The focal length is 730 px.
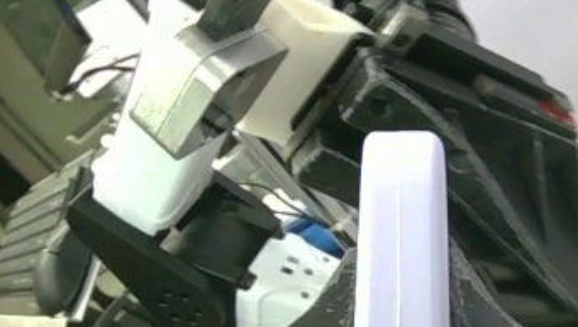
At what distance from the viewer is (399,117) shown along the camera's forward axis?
9.47 inches

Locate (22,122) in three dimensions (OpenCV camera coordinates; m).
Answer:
(-1.809, -0.279, 5.489)

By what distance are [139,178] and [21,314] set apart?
0.37 metres

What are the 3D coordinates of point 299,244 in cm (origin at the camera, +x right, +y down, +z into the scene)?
(0.9, 5.6, 51.3)

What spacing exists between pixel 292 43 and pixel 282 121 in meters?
0.03

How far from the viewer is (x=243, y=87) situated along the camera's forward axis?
24.7cm

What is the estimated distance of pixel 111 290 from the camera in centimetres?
62.6

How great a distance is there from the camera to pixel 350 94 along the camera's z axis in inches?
9.68

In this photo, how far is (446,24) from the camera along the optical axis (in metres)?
0.30

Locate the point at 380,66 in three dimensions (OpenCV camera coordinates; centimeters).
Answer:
(3.1, -3.2, 23.9)

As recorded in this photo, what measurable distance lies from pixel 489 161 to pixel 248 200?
0.953 feet

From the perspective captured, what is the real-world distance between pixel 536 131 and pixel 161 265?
0.934ft

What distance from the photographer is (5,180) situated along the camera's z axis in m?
5.51

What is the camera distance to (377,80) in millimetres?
236

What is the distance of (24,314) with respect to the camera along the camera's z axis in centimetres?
75.2

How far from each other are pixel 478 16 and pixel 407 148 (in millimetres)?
590

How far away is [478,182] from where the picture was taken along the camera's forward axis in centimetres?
24.0
